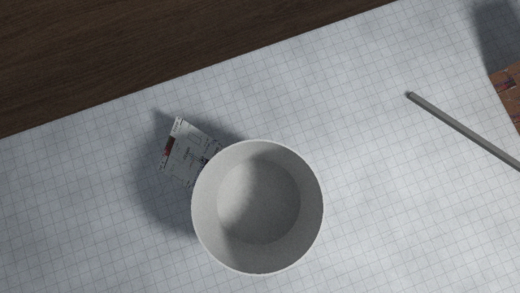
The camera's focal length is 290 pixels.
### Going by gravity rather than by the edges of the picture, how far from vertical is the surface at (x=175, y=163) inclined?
54°

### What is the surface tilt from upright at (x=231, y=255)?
2°

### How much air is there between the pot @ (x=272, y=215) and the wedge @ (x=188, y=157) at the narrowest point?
13 mm

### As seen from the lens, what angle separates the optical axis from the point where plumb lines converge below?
8°

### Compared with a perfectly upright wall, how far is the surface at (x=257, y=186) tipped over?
90°

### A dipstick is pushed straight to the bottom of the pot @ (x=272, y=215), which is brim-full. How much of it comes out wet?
111 mm

